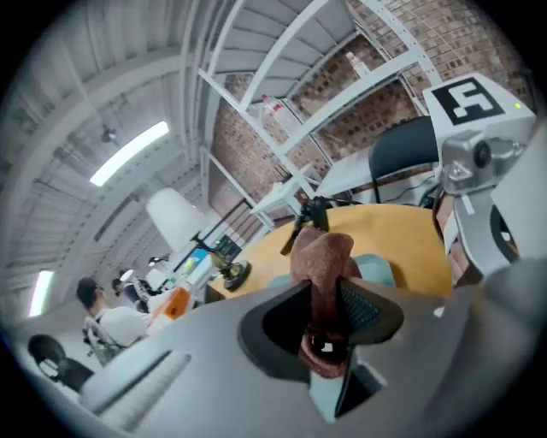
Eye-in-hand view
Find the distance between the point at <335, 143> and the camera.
112.2 centimetres
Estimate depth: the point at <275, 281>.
27.8 centimetres
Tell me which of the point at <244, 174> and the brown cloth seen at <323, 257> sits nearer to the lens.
the brown cloth seen at <323, 257>
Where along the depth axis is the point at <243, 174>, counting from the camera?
255.0 centimetres
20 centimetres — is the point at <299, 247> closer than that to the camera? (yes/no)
yes
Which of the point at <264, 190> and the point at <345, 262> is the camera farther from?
the point at <264, 190>
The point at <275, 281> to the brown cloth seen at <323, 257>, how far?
19.9 centimetres
